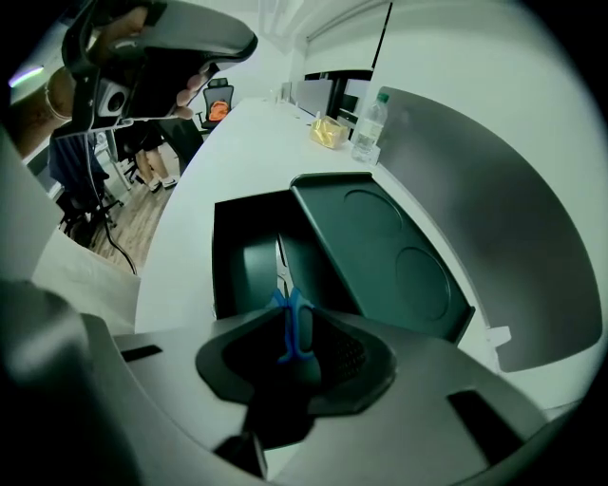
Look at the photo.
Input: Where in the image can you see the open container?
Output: (237, 261)
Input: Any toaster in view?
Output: No.
